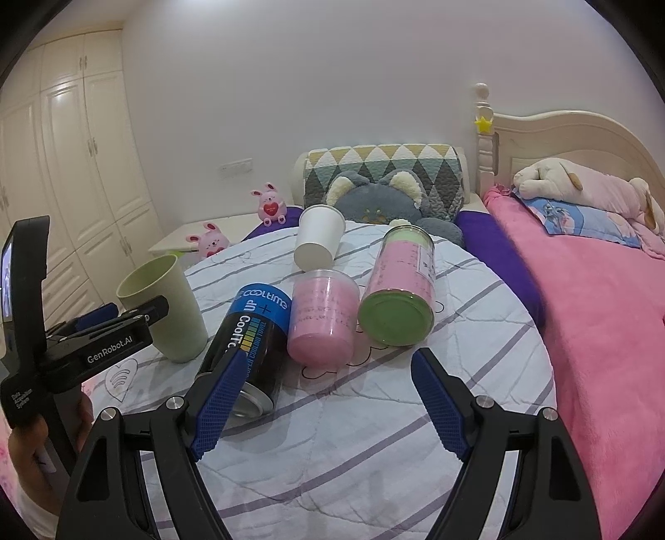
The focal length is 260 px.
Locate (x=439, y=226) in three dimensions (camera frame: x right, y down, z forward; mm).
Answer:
(364, -189, 771)

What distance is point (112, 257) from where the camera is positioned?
53.99 inches

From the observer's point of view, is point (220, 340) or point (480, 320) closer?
point (220, 340)

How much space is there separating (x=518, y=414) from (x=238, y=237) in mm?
1288

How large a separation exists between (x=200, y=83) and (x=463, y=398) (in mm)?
1708

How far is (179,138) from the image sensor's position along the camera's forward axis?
4.119ft

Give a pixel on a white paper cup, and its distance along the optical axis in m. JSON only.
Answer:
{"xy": [318, 240], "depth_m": 0.326}

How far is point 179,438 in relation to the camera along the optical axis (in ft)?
0.18

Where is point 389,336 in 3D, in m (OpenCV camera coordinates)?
(0.053, 0.046, 0.218)

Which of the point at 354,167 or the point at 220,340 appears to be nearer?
the point at 220,340

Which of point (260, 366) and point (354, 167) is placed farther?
point (354, 167)

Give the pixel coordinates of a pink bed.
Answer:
(603, 312)

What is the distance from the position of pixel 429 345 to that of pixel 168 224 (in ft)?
6.97

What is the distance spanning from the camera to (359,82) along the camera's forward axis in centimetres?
86.8

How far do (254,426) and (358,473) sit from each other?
0.298 feet

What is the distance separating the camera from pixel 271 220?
3.119ft

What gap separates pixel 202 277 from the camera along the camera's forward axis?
15.56 inches

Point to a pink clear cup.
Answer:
(322, 320)

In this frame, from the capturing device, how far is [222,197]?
4.798ft

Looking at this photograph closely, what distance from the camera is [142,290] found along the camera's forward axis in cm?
18.6
